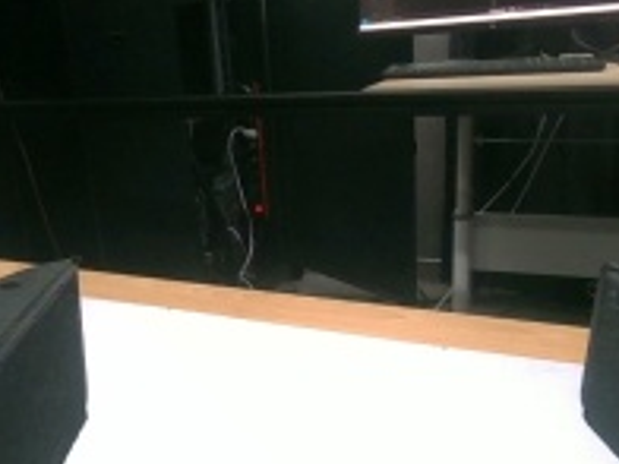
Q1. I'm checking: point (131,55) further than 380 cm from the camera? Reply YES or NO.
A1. NO.

